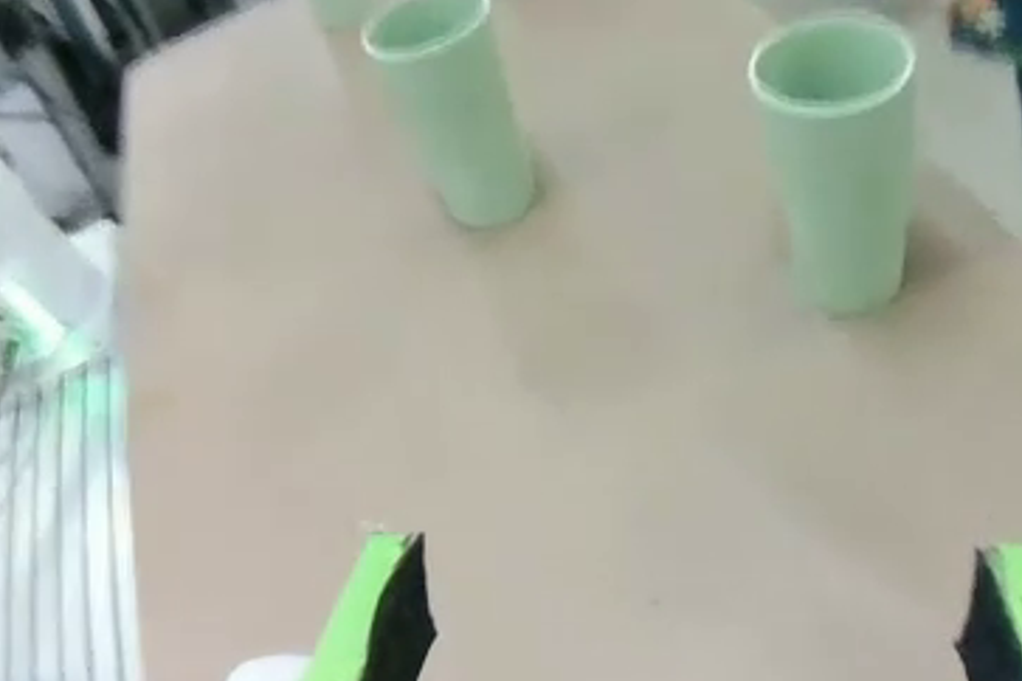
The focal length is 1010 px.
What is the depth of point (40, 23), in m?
2.233
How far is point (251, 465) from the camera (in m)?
0.615
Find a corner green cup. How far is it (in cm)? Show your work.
Position in the image: (829, 77)
Edge pixels: (831, 18), (831, 313)
Apparent size = 313 - 18 = 295 px
Physical size ~ 17.7 cm
Distance = focal length * physical size / apparent size = 1010 * 17.7 / 295 = 60.6 cm
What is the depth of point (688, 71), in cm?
82.4
